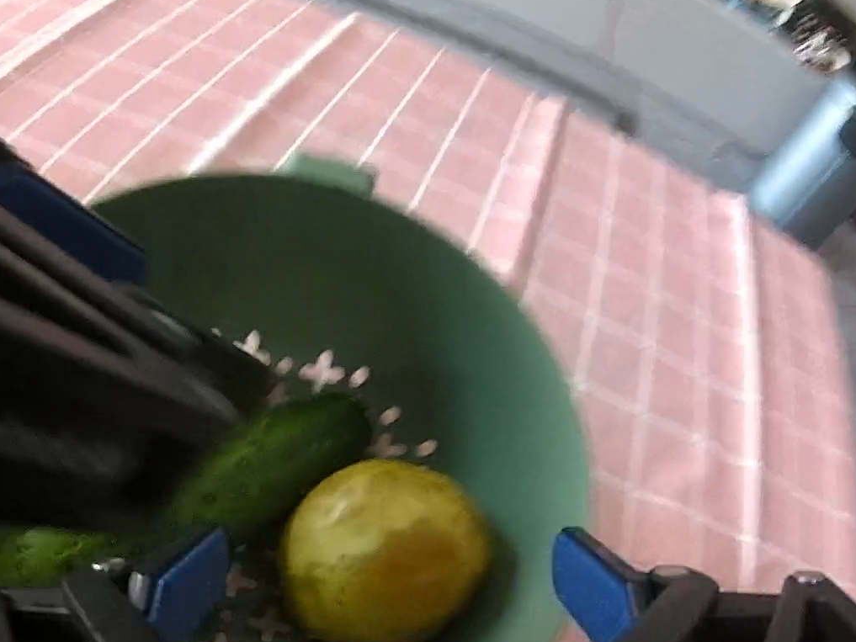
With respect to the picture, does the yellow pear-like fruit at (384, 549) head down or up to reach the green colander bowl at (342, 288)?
up
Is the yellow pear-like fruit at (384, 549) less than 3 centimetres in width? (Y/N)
N.
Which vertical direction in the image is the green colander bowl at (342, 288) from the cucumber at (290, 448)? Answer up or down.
up
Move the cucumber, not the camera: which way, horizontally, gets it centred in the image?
right
